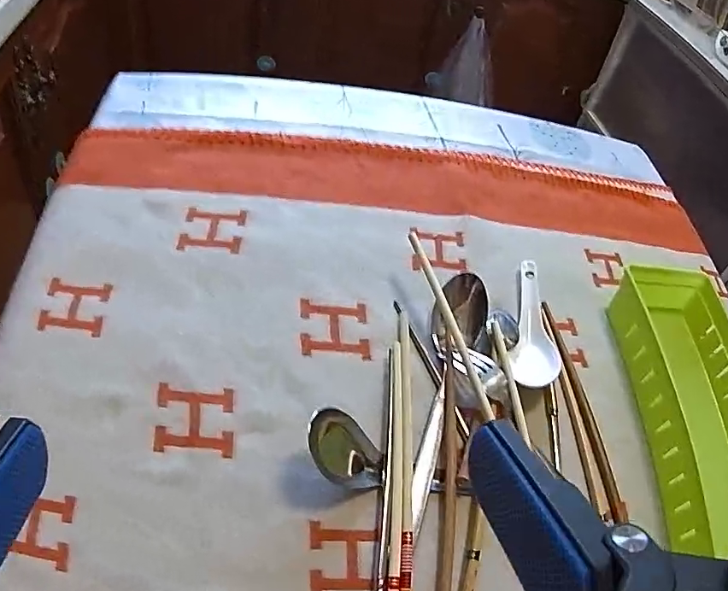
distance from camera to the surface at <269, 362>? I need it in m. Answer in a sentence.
The surface at <269, 362> is at a depth of 0.321 m.
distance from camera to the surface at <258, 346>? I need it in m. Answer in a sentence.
The surface at <258, 346> is at a depth of 0.325 m.
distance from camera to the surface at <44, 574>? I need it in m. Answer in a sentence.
The surface at <44, 574> is at a depth of 0.209 m.
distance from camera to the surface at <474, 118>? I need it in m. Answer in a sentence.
The surface at <474, 118> is at a depth of 0.561 m.
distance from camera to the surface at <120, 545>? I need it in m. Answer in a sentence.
The surface at <120, 545> is at a depth of 0.232 m.
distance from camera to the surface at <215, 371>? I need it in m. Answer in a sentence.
The surface at <215, 371> is at a depth of 0.308 m.
